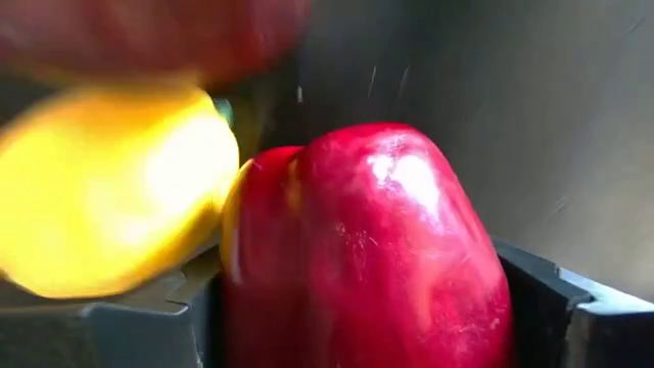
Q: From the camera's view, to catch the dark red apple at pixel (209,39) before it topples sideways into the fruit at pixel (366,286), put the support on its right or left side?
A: right
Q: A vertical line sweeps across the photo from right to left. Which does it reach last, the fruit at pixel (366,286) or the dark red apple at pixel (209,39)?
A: the dark red apple
